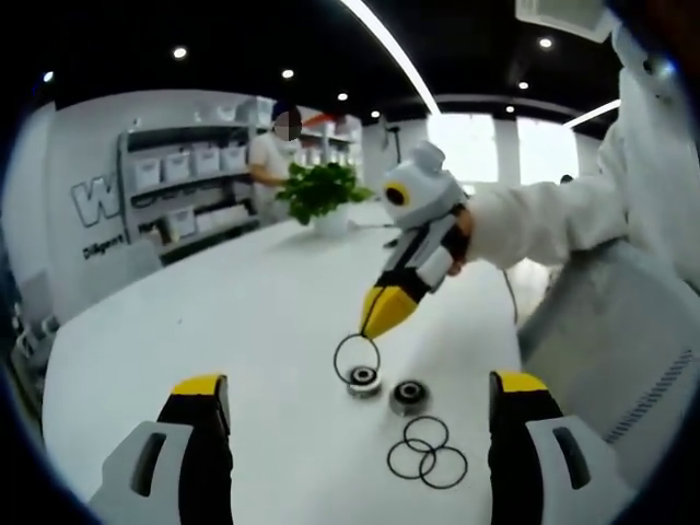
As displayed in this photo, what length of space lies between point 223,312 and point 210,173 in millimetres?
1996

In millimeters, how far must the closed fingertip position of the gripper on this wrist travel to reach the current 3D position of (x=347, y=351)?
195

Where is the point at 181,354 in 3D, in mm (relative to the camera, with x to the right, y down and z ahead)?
(-289, 143, 285)

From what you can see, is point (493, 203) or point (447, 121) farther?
point (447, 121)

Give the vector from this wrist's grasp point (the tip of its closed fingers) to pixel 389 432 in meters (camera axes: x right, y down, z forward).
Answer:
(0.029, 0.099, 0.067)

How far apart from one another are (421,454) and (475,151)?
5.416 m

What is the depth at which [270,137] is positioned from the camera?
138.3cm

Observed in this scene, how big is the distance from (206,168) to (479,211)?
2310 millimetres

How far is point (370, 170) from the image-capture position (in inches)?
187.17

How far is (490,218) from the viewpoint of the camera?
0.693 ft

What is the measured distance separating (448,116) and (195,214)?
5.161 metres

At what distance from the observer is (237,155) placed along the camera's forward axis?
195.8 cm

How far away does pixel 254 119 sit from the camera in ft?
6.787

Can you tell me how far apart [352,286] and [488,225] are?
0.322 metres

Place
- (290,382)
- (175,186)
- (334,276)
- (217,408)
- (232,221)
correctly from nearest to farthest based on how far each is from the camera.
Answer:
(217,408)
(290,382)
(334,276)
(175,186)
(232,221)

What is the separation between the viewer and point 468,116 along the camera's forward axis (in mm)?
3872

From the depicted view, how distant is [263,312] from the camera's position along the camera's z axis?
0.410m

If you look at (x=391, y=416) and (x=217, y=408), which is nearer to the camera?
(x=217, y=408)

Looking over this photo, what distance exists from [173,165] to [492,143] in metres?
5.489

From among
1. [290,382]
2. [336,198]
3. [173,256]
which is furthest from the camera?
[173,256]

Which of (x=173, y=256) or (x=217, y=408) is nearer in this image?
(x=217, y=408)

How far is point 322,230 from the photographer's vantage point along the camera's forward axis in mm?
885

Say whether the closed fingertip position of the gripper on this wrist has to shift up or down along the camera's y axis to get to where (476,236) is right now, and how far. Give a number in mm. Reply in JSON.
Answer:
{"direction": "up", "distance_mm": 92}

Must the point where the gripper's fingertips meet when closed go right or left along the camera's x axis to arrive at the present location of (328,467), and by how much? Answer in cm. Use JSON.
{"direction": "left", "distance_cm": 2.8}

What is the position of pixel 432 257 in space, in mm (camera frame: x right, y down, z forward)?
(64, -9, 188)

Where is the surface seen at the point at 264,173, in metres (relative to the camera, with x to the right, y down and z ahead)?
(-0.634, -0.658, 1.424)

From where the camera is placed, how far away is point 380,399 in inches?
8.77
